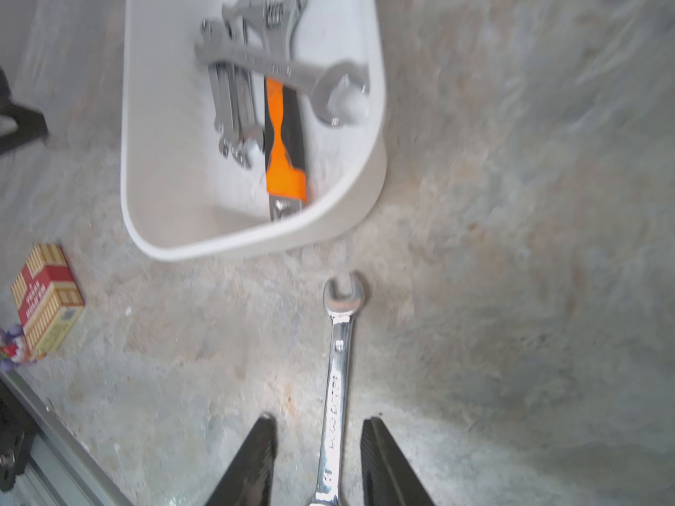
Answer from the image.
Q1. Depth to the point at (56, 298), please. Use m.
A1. 0.266 meters

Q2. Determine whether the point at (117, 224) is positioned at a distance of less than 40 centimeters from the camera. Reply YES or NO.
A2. YES

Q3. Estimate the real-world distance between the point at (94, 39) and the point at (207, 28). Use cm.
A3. 21.9 centimeters

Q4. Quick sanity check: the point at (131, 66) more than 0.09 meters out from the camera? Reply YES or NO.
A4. YES

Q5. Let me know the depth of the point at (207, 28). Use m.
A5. 0.253 meters

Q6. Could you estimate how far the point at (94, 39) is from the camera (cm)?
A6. 34.5 centimeters

